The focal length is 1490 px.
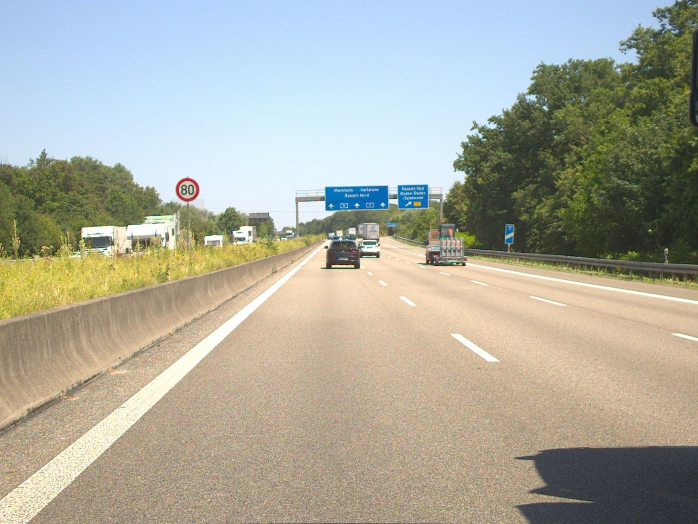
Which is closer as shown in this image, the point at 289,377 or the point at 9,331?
the point at 9,331

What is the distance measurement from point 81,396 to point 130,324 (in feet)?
16.8

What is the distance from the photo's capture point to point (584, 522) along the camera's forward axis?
27.5 ft

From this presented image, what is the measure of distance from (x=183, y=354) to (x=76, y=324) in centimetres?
512

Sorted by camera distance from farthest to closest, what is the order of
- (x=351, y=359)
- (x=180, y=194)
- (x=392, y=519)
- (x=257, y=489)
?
(x=180, y=194), (x=351, y=359), (x=257, y=489), (x=392, y=519)

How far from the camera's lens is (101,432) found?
1241 centimetres

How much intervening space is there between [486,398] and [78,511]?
24.0 ft

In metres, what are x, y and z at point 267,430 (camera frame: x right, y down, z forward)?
(-0.70, 1.43, 12.75)

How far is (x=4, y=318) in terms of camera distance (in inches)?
540

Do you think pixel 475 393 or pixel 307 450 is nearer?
pixel 307 450

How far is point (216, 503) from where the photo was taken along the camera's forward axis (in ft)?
29.5

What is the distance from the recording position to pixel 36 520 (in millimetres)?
8419

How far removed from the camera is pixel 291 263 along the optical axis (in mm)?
73782

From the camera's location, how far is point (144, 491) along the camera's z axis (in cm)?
942

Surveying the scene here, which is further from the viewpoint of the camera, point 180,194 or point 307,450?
point 180,194

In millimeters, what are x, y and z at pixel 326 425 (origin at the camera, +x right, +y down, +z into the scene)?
(-198, 1407, 12932)

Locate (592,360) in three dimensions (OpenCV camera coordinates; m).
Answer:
(3.31, 1.33, 20.37)

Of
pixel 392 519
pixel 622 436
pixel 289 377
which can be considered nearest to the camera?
pixel 392 519

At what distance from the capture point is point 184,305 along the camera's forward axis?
2705cm

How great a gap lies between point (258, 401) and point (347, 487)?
5.52 meters

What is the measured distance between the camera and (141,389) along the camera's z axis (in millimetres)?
16246

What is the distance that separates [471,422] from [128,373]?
6142 millimetres

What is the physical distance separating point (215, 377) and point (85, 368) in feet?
7.03
